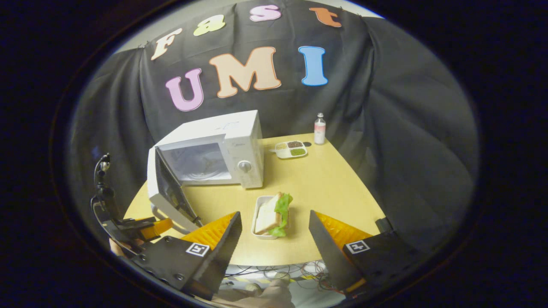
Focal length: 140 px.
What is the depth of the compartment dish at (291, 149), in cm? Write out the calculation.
True size ≈ 17.0 cm
Edge pixels: (274, 152), (306, 147)
Size in pixels = √((306 − 274)² + (152 − 147)²) = 32 px
Distance from the camera = focal length × true size ÷ size in pixels = 140 × 17.0 ÷ 32 = 74.4 cm
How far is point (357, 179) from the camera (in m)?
0.478
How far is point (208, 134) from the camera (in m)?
0.414
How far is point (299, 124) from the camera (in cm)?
82.7
